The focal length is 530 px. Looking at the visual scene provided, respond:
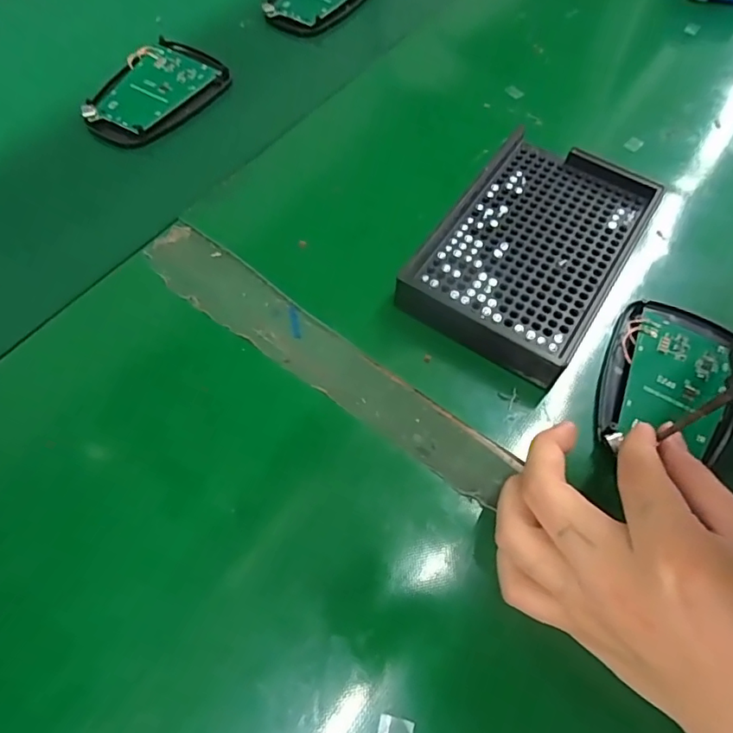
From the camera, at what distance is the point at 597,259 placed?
280mm

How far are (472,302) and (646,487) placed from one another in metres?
0.118

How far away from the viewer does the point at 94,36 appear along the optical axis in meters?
0.597

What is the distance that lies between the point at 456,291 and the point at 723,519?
147mm

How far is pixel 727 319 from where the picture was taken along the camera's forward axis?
27.7 centimetres

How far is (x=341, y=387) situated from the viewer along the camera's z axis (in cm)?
25.7

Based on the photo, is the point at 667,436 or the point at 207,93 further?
the point at 207,93

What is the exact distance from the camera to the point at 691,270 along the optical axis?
11.58 inches

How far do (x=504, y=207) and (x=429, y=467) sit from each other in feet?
0.505

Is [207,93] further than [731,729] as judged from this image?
Yes

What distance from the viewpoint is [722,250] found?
302 millimetres

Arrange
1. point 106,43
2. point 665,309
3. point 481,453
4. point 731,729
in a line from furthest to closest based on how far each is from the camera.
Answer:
point 106,43 > point 665,309 > point 481,453 > point 731,729

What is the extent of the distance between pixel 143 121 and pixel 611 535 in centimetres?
34.9

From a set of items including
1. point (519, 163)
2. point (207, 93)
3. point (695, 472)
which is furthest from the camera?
point (207, 93)

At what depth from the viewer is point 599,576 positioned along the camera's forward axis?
176mm

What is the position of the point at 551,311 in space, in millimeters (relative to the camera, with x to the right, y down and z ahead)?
(92, -27, 264)

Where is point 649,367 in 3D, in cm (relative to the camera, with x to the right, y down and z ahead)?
(13.7, 0.1, 25.7)

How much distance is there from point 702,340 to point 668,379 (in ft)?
0.106

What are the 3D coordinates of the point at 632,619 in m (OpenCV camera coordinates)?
(0.085, 0.081, 0.170)

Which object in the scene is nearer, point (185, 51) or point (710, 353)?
point (710, 353)

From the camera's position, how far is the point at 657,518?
0.173 meters

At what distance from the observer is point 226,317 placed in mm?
275

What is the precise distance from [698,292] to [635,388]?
8.0 cm
